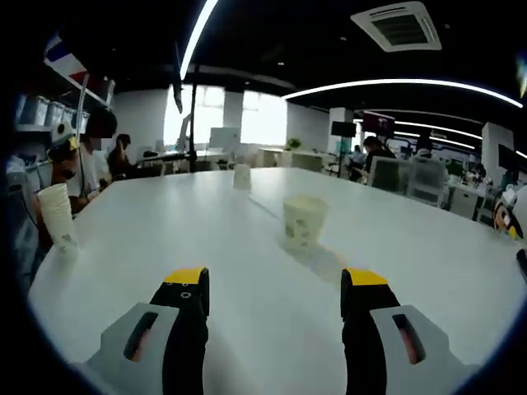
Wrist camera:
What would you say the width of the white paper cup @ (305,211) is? 5.9 cm
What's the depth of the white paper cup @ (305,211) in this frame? 23.4 cm
